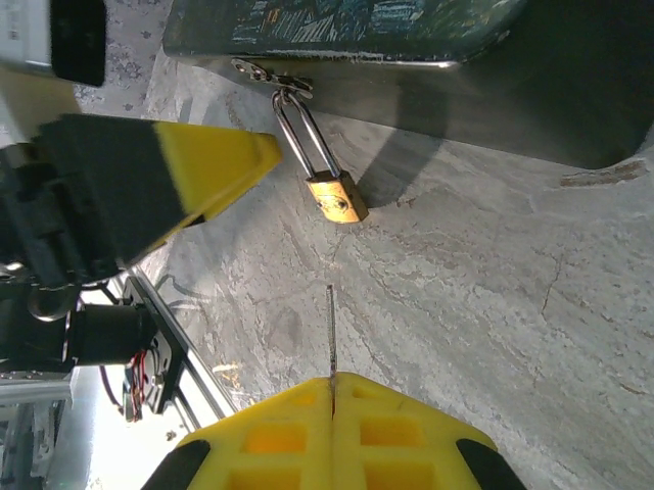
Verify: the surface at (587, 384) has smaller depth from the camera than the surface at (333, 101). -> yes
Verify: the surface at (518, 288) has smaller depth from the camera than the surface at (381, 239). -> yes
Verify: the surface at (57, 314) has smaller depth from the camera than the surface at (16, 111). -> no
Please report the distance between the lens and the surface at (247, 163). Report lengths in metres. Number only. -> 0.172
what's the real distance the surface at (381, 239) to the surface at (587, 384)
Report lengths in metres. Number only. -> 0.104
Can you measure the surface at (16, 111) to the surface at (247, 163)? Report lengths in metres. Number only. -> 0.100
